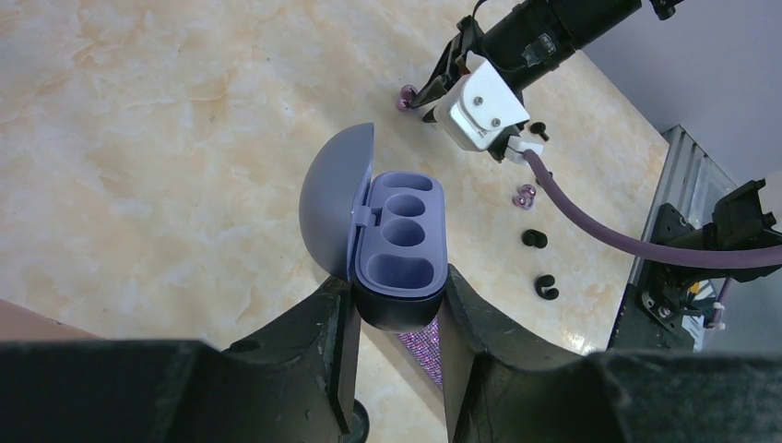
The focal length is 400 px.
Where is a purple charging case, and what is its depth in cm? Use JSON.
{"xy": [370, 221], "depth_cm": 12.2}
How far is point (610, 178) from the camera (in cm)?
55.4
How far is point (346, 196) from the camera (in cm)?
11.0
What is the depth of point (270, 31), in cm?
38.6
